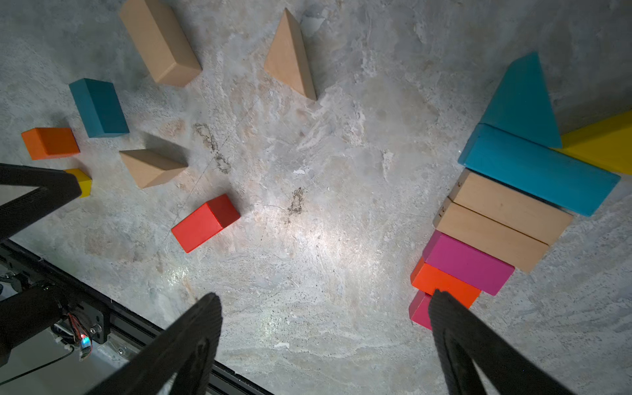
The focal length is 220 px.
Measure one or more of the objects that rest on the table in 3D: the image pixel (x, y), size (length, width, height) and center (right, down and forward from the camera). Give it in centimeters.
- blue wooden block: [520, 106]; [5.7, 3.2, 2.9]; [13.5, -5.5, 15.1] cm
- natural wood triangular block: [286, 62]; [5.7, 3.1, 2.7]; [-2.1, -9.9, 18.1] cm
- red wooden block: [218, 213]; [5.9, 2.9, 3.0]; [-11.0, 2.3, 23.3] cm

